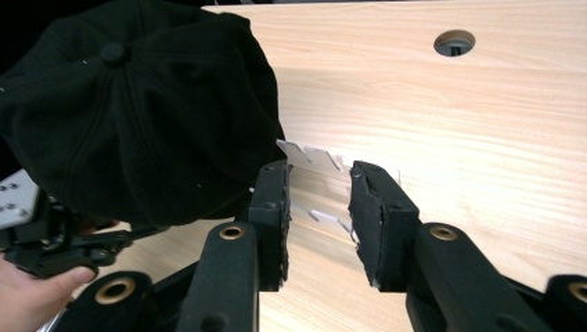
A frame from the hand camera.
the depth at the surface at (x=327, y=173) (inches)? Tell me briefly.

14.8 in, roughly.

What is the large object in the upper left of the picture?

It is a black cap.

What's the depth to the surface at (x=310, y=39) (inches)? Tell me briefly.

Estimated at 19.7 in.

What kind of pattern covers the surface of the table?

Light wood grain

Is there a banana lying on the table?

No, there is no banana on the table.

How far away from the viewer does the cap near (x=130, y=112) sit (inches)? Tell me briefly.

Depth: 8.3 in.

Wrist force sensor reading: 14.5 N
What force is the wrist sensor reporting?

14.5 N

How far is the surface at (x=503, y=28) from where the picture was taken (inches)? Tell me briefly.

Looks like 15.3 in.

